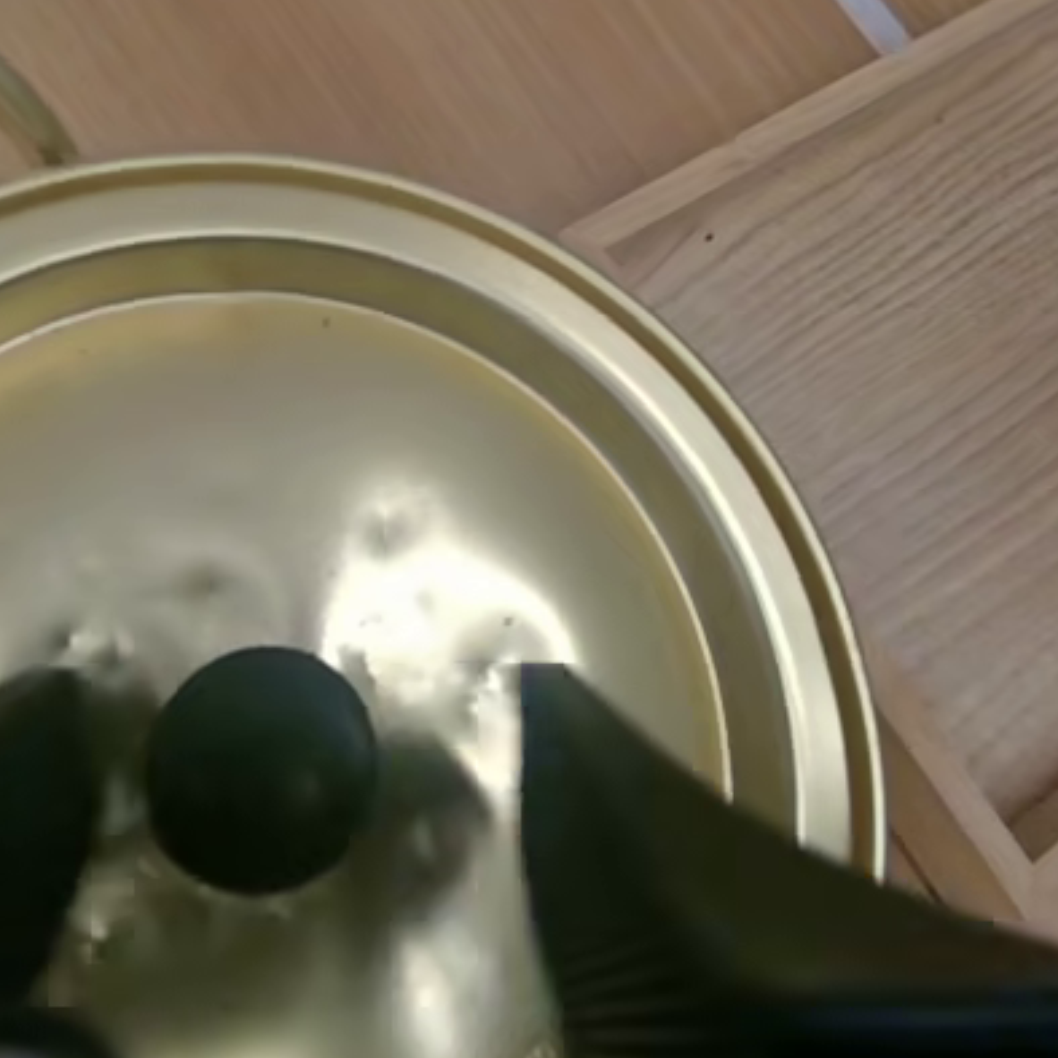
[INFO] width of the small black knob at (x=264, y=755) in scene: 1 in
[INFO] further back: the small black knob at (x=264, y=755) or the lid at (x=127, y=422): the lid
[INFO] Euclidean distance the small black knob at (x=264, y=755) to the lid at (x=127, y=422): 2 in
